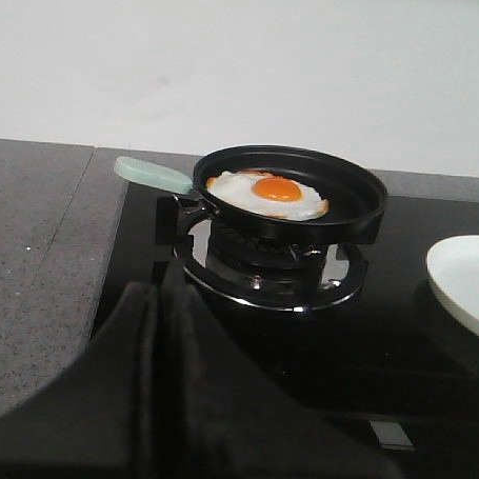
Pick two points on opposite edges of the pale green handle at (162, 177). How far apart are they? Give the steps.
Actual size ≈ 6.3 cm
Endpoints: (115, 165), (192, 185)
Size in the image = √((192 - 115)² + (185 - 165)²) = 80 px
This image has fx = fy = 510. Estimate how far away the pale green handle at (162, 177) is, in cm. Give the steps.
Depth = focal length × actual size / size in the image = 510 × 6.3 / 80 = 40.2 cm
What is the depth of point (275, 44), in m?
0.67
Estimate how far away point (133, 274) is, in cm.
45.8
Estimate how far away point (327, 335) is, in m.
0.40
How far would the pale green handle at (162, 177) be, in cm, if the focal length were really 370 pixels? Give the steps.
Depth = focal length × actual size / size in the image = 370 × 6.3 / 80 = 29.1 cm
